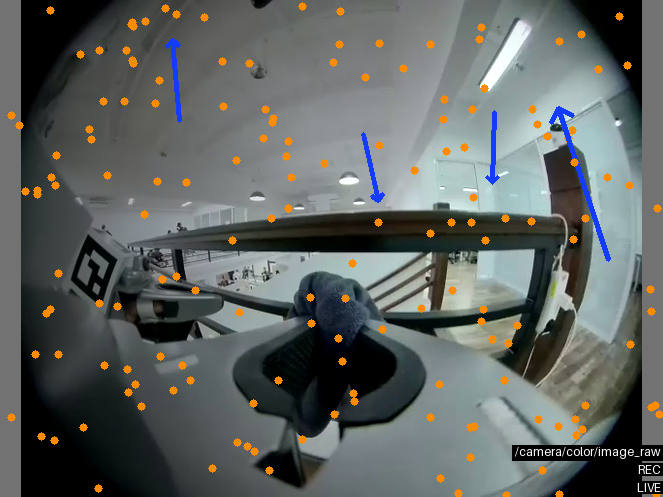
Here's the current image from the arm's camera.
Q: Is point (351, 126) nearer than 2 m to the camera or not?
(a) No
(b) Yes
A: a
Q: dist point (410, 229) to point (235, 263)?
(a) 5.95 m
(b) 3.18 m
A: a
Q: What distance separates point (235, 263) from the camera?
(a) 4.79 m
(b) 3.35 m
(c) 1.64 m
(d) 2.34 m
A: a
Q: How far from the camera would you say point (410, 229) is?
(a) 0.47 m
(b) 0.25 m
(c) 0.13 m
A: b
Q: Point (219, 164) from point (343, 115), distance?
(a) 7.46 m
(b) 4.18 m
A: b
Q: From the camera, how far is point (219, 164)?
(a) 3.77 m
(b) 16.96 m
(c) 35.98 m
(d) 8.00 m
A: a
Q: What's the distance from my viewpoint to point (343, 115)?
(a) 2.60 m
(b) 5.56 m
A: a
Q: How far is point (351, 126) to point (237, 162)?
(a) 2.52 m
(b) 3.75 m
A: b
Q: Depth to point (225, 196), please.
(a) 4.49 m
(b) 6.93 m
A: a
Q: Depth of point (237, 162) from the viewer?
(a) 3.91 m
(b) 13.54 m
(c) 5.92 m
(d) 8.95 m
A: a
